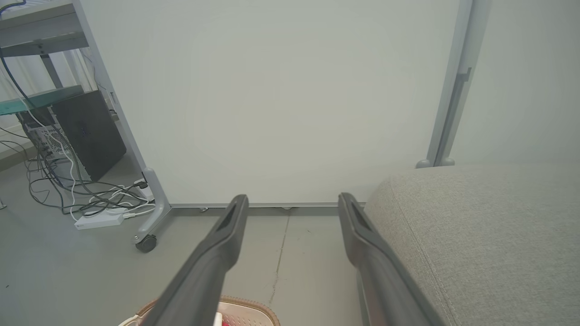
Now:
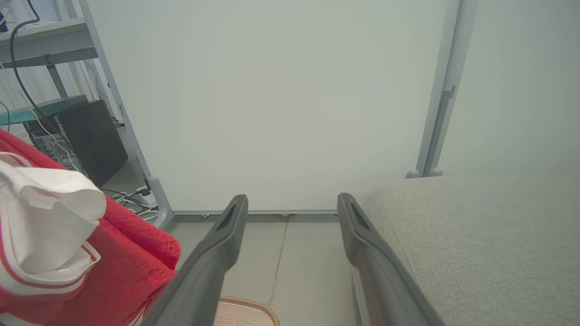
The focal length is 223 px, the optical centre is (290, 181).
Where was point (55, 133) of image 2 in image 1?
[48, 125]
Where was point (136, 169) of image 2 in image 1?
[134, 161]
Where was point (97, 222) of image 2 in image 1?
moved
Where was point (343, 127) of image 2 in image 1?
[349, 113]
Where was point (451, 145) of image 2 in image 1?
[465, 133]
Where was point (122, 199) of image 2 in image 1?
[119, 192]
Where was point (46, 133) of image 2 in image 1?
[39, 124]
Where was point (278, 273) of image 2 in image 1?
[280, 269]
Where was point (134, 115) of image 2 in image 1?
[126, 102]
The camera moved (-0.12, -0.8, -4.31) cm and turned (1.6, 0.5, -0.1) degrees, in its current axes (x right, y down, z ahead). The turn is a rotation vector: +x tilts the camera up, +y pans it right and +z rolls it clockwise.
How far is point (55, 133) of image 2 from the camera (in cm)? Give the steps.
Match in image 1: (48, 125)
Lens distortion: too large to triangulate
Depth by eye ≈ 112.0 cm
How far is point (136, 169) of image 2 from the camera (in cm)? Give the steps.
Match in image 1: (134, 161)
Lens distortion: small
Without the rotation = (134, 161) rotated by (-1.6, -0.5, 0.1) degrees = (131, 167)
Parallax in x = 131 − 136 = -5 px, too small to triangulate
Depth by eye ≈ 160.5 cm
